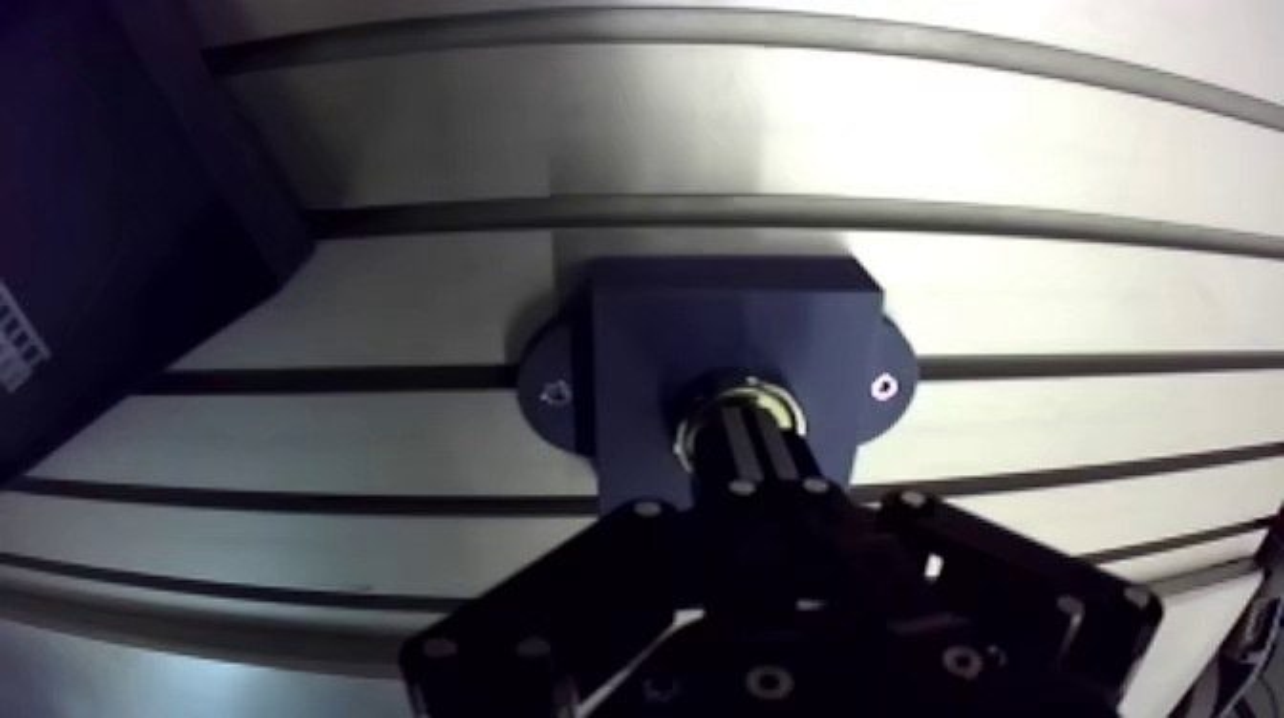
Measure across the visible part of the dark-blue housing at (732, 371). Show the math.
Real size ≈ 11.6 cm
Edge pixels: (518, 393), (914, 354)
Size in the image = √((914 − 518)² + (393 − 354)²) = 398 px
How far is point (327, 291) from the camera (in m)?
0.201
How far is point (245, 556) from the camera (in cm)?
25.3
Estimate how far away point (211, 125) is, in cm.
15.6
